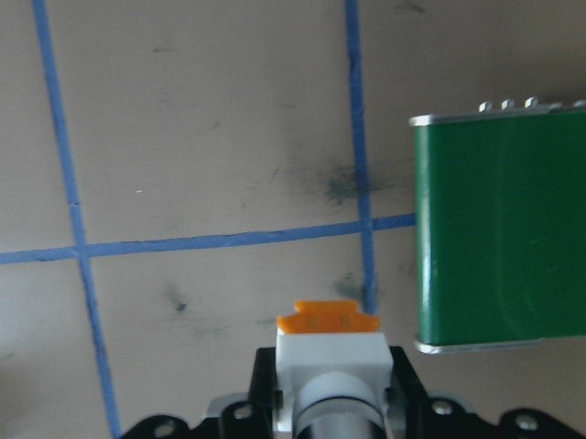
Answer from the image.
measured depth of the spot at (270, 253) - 36.6 centimeters
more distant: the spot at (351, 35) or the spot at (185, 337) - the spot at (185, 337)
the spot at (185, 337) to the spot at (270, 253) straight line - 11.3 centimeters
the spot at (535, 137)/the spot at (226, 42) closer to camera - the spot at (535, 137)
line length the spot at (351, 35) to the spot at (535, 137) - 15.3 centimeters
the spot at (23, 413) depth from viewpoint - 41.3 centimeters
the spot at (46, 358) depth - 39.9 centimeters
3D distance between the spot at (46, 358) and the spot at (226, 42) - 33.4 centimeters
